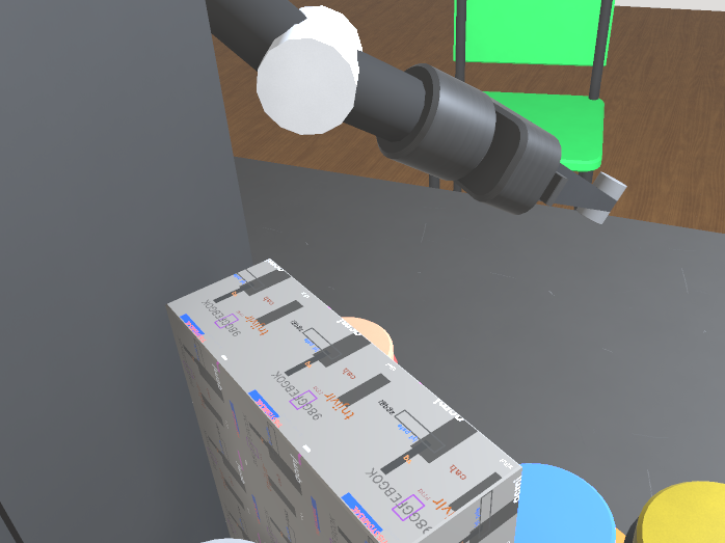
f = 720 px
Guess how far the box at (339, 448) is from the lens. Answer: 257 millimeters.
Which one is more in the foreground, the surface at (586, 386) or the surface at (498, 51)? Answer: The surface at (586, 386).
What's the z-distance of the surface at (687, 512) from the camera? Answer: 318 millimeters.
